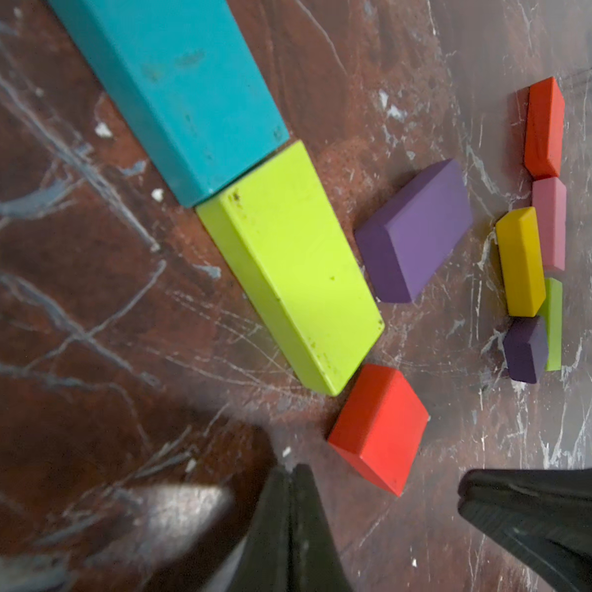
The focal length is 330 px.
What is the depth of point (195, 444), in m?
0.083
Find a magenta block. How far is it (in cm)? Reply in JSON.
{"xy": [410, 235], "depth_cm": 11.7}
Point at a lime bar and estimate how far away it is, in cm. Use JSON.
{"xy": [272, 225], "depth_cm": 8.0}
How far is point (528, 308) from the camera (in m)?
0.207
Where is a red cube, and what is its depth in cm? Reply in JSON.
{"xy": [384, 416], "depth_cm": 10.7}
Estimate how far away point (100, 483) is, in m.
0.070
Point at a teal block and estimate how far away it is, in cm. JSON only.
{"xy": [166, 54], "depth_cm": 6.4}
